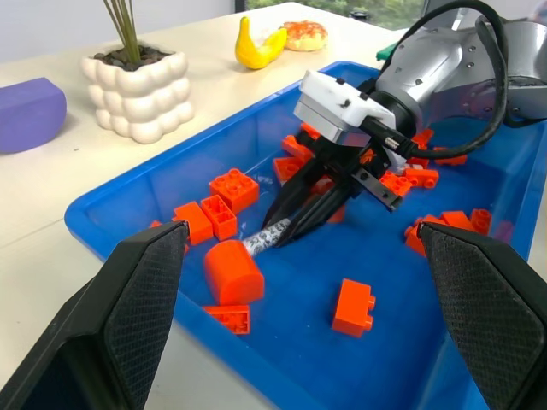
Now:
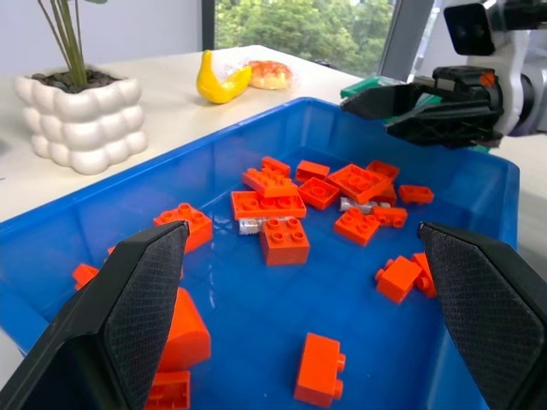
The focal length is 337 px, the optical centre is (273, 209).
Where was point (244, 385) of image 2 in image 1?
[291, 318]
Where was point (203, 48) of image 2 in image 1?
[236, 8]
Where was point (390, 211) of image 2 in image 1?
[422, 173]
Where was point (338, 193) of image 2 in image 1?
hidden
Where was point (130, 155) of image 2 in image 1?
[180, 123]
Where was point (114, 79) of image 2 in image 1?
[164, 54]
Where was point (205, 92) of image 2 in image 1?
[243, 59]
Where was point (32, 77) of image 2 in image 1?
[95, 57]
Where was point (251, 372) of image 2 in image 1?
[296, 308]
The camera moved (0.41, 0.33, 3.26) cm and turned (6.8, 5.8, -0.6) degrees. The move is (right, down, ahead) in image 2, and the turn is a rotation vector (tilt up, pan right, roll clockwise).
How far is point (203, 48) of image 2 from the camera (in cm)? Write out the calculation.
In image 1: (236, 8)
Lens distortion: too large to triangulate
Depth: about 89.4 cm
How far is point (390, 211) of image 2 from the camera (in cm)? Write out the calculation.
In image 1: (422, 173)
Lens distortion: small
With the camera's turn undone = (422, 173) rotated by (-6.8, -5.8, 0.6) degrees = (382, 215)
Shift in x = 382 - 390 = -8 px, too small to triangulate
Depth: about 29.6 cm
